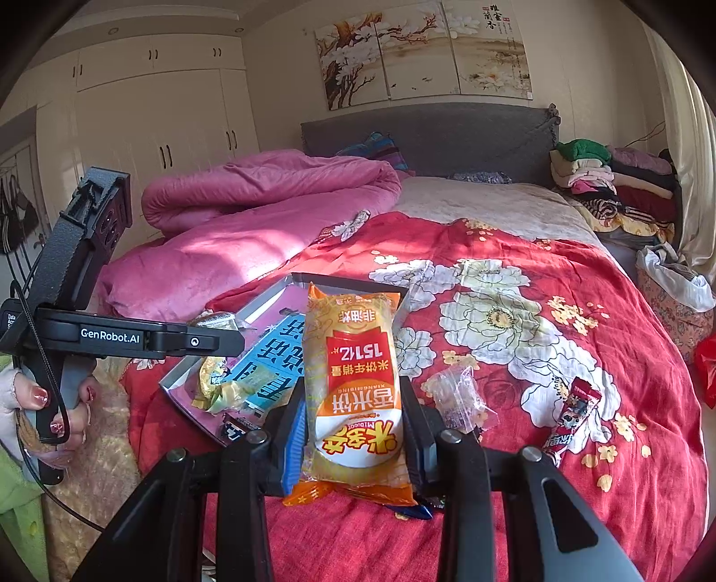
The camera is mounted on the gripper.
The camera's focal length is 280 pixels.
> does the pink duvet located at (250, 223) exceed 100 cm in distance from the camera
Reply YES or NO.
NO.
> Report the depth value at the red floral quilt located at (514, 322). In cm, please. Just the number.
32.8
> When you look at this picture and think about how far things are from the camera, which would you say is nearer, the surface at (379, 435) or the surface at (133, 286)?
surface at (379, 435)
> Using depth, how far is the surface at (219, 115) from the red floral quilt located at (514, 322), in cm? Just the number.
303.7
